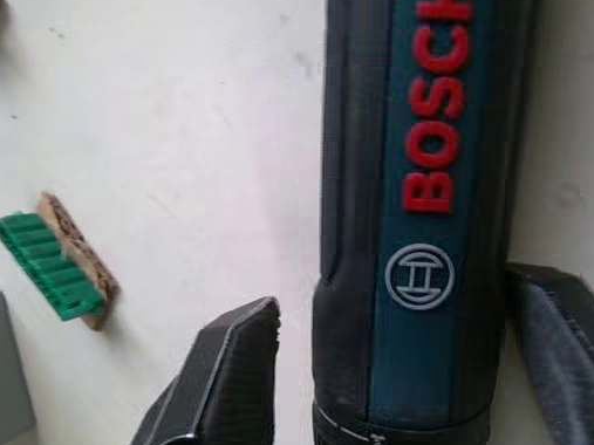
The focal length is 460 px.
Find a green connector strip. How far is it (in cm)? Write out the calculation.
Position in the image: (72, 295)
Endpoints: (11, 216), (86, 313)
Apparent span = sqrt((86 - 11)^2 + (313 - 216)^2) = 123 px
True span: about 4.5 cm
Depth = focal length * true span / apparent span = 460 * 4.5 / 123 = 16.8 cm
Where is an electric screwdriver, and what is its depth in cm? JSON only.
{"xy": [423, 97], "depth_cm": 7.0}
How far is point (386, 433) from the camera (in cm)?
9.2
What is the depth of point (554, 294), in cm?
7.8
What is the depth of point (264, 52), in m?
0.11
